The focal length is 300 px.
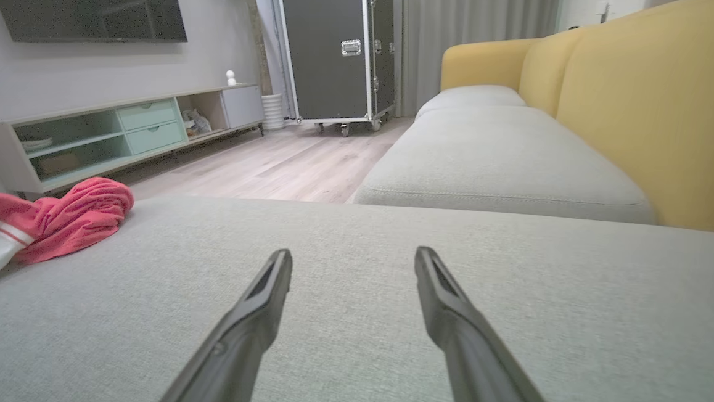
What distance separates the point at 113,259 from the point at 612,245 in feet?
1.91

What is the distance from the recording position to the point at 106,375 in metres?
0.21

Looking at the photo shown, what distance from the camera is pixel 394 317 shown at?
23.6cm

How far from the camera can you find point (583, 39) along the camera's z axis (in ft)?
4.07

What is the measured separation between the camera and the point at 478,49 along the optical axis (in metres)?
2.53

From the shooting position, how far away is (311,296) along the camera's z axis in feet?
0.87

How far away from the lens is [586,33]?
128.2 centimetres

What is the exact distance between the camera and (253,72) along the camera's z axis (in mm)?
3466

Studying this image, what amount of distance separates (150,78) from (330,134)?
1.50 metres

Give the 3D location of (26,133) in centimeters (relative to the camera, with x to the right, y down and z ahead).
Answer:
(-185.5, -38.8, 162.5)

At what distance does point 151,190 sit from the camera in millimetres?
1827

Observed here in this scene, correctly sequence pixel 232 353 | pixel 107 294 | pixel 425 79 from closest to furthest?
pixel 232 353 < pixel 107 294 < pixel 425 79

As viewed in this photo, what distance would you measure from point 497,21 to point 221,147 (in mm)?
2886

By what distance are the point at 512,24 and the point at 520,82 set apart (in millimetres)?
1062

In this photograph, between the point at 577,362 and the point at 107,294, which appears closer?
the point at 577,362

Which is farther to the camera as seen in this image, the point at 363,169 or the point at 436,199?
the point at 363,169

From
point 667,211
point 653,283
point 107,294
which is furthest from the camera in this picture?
point 667,211

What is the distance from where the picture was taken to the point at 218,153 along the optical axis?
8.548ft

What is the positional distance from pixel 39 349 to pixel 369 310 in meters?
0.29

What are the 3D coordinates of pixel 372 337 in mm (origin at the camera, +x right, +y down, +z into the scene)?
(12, 103, 221)

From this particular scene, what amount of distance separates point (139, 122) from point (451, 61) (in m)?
2.36

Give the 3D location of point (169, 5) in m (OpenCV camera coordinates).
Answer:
(-1.430, -1.487, 2.380)

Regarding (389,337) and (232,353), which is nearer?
(232,353)
